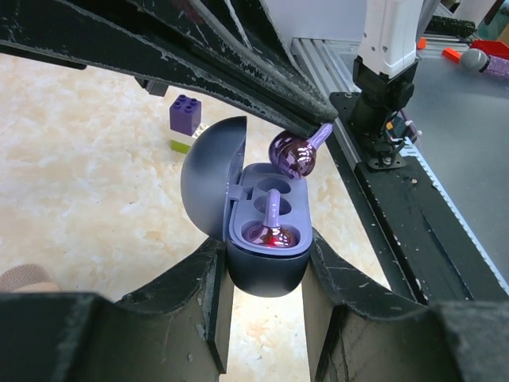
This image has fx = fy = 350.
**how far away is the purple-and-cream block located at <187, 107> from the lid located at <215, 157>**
35.5 cm

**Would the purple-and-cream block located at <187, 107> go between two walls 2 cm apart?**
nope

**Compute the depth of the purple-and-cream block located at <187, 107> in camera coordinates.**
45.1 cm

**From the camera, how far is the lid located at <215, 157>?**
12.2 cm

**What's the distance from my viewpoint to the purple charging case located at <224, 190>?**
11.6 cm

